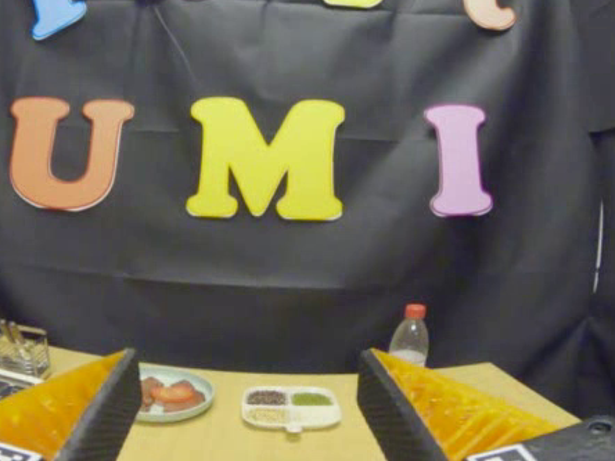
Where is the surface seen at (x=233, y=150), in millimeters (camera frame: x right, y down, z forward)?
(-166, -205, 979)

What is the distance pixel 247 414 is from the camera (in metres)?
0.662

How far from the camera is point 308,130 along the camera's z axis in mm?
994

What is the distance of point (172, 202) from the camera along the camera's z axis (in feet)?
3.168

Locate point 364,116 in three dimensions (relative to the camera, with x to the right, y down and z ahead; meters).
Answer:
(0.138, -0.300, 1.007)

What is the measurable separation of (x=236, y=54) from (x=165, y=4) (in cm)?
25.2

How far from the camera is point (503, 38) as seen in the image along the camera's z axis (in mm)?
1008

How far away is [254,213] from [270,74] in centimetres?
37.5

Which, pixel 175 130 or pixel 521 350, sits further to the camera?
pixel 521 350

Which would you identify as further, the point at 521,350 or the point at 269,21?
the point at 521,350

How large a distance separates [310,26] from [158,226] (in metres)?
0.658

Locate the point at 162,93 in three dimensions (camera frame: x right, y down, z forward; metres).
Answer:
(-0.338, -0.361, 0.958)

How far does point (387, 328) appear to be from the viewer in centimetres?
102.2

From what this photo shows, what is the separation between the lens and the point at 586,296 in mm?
1015

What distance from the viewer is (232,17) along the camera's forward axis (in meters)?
0.959

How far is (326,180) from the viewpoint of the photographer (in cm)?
100.2

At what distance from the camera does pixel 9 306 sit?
2.951 ft

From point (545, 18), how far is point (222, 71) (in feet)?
3.051

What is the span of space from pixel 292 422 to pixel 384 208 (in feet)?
1.905

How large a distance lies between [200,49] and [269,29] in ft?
0.586
